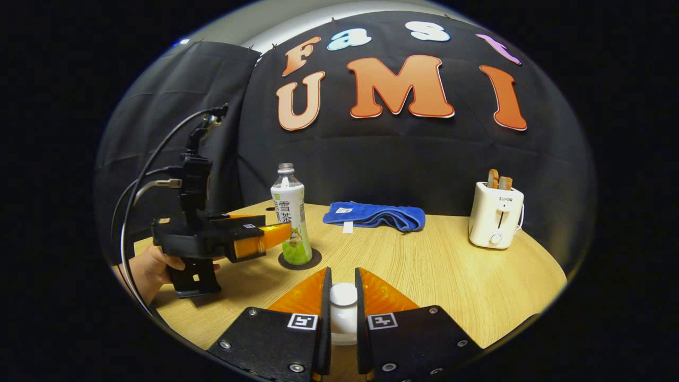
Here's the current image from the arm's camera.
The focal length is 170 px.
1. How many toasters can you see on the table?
One toaster.
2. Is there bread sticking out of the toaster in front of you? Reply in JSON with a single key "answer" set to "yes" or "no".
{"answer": "yes"}
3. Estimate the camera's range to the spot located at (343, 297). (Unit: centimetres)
10.4cm
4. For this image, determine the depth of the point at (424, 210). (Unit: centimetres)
57.6cm
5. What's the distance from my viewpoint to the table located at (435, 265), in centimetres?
28.1cm
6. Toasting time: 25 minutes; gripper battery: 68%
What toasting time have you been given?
25 minutes
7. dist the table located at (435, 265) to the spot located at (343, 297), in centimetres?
27.1cm
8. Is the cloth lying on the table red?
No, the cloth is blue.
